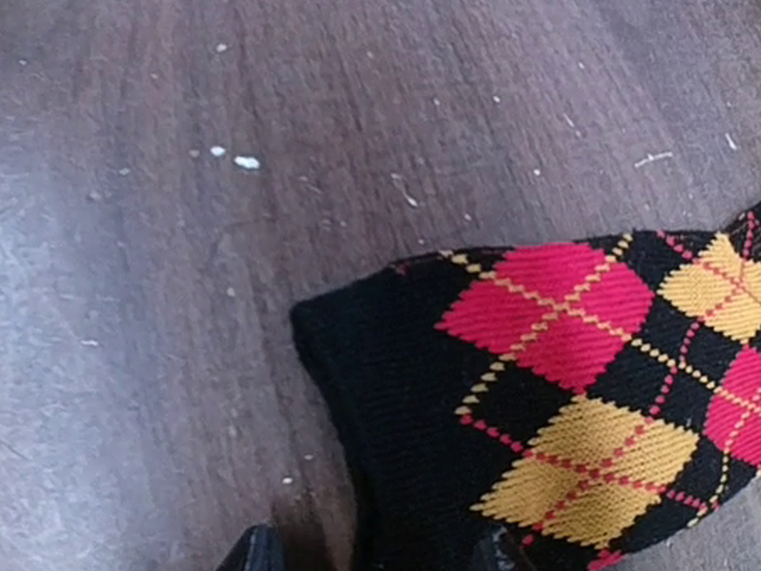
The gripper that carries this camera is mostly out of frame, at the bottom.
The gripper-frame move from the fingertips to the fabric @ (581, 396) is 45 millimetres right, 11 millimetres up and 30 millimetres forward.
